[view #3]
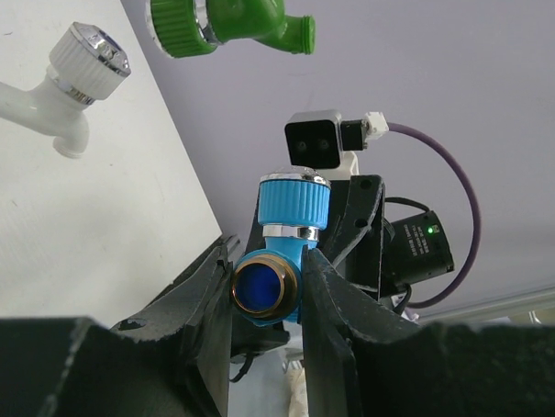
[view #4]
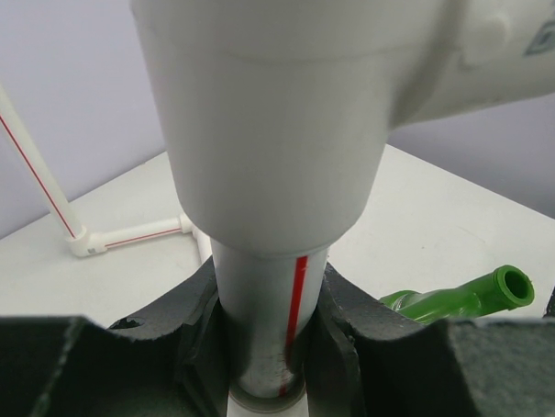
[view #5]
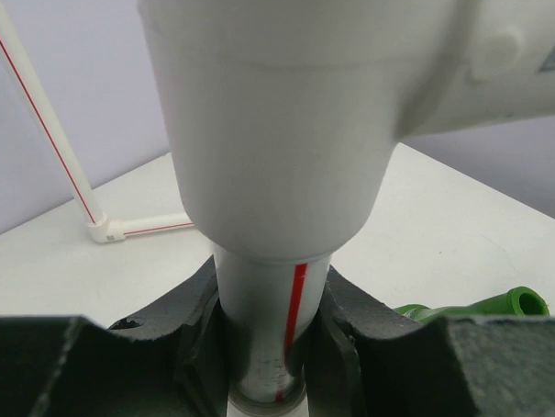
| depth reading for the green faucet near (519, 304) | 168 millimeters |
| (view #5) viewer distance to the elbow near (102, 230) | 543 millimeters |
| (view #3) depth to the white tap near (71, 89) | 203 millimeters |
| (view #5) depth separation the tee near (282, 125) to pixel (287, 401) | 69 millimeters |
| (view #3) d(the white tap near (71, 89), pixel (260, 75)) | 518 millimeters |
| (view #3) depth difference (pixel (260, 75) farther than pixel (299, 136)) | 392 millimeters |
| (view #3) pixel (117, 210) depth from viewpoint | 453 millimeters |
